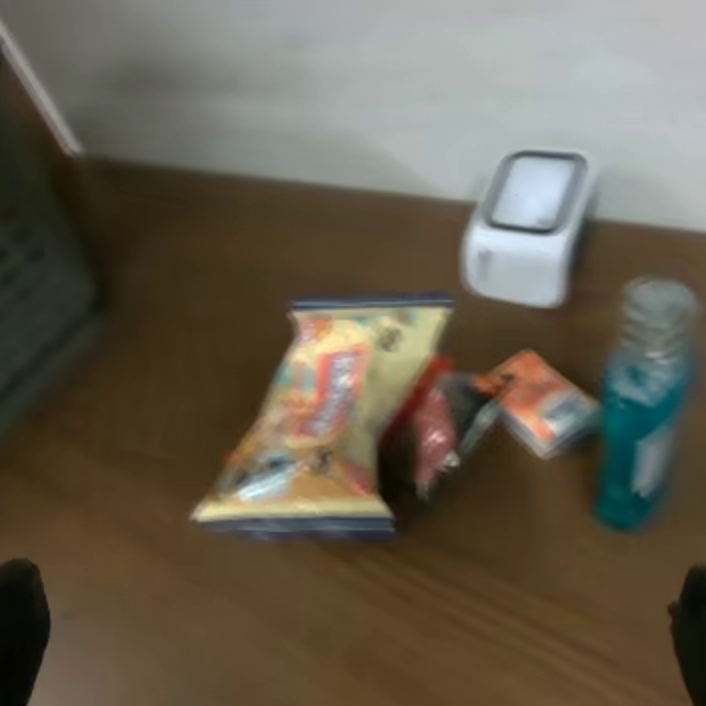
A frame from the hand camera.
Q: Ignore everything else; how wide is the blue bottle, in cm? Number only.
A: 4.1
